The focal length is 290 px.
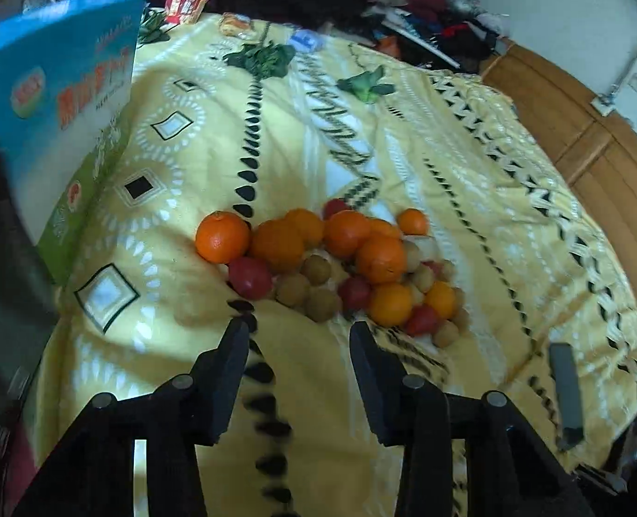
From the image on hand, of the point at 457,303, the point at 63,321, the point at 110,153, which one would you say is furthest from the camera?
the point at 457,303

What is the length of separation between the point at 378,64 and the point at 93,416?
1.106m

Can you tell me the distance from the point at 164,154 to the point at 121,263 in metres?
0.120

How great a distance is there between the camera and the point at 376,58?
0.865m

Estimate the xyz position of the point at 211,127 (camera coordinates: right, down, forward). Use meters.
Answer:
(-0.104, -0.130, 0.248)

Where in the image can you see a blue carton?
(61,85)

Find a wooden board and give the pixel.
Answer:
(582, 142)

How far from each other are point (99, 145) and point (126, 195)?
0.046 m

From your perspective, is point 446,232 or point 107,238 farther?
point 446,232

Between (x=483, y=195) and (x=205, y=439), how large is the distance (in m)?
0.546

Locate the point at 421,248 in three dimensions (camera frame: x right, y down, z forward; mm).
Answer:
(94, -9, 249)

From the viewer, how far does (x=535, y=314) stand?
291 millimetres

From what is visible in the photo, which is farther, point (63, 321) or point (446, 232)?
point (446, 232)

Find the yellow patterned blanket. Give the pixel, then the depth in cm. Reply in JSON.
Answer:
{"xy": [465, 206], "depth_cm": 39.7}

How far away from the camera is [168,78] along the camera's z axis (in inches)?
10.97

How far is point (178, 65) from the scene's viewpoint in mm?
329

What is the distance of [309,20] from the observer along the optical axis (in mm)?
946

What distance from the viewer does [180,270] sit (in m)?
0.162

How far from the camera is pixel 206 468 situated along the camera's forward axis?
10.5 centimetres

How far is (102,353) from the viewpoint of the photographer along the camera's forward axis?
11.2 centimetres
